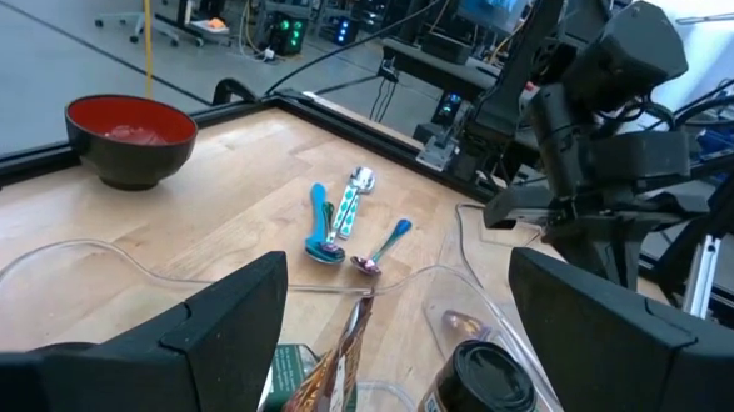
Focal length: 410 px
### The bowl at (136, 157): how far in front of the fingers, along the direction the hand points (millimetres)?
I'd say 250 millimetres.

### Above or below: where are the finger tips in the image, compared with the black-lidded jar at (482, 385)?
The finger tips appear above the black-lidded jar at (482, 385) in the image.

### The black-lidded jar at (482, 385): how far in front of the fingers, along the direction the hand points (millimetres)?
I'd say 54 millimetres.

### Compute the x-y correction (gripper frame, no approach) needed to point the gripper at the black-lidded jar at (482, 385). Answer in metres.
It's 0.049 metres to the right and 0.098 metres down in the gripper's frame.

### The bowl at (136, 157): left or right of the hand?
Left!

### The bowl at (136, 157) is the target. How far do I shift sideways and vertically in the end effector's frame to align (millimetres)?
The sideways and vertical offset from the gripper's axis to the bowl at (136, 157) is 209 millimetres to the left and 39 millimetres down.

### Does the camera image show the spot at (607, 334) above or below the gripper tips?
In the camera image, the spot at (607, 334) is below the gripper tips.

